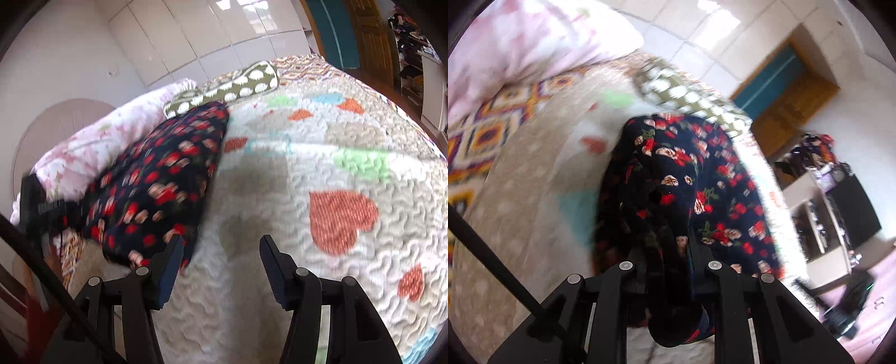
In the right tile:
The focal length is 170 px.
3D distance between the point at (535, 273) and the point at (695, 70) = 223 cm.
closest to lens, the point at (656, 101) or the point at (736, 75) = The point at (656, 101).
camera distance difference the point at (722, 53) vs the point at (548, 259) = 137 cm.
